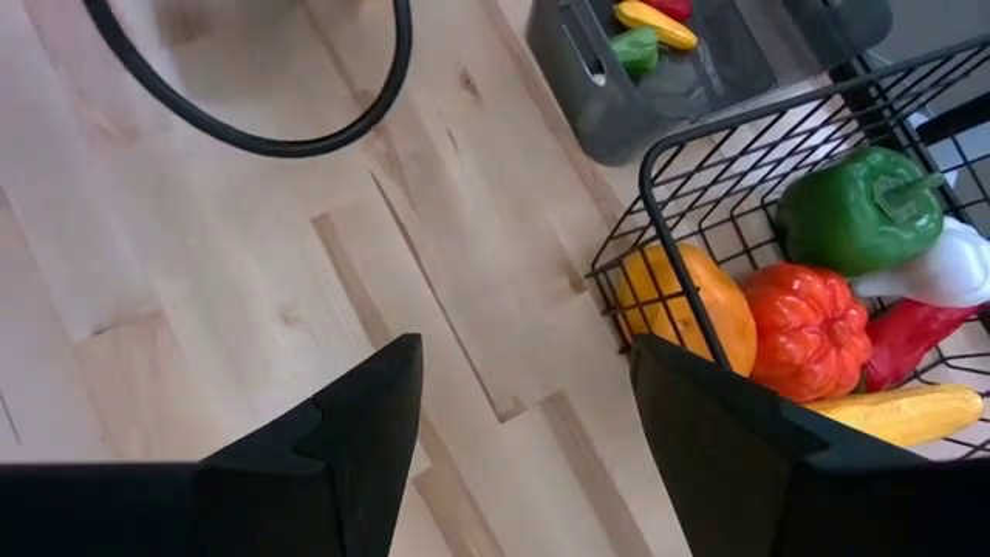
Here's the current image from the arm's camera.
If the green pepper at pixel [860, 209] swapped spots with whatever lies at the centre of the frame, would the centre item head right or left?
right
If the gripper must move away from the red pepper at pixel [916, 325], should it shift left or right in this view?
left
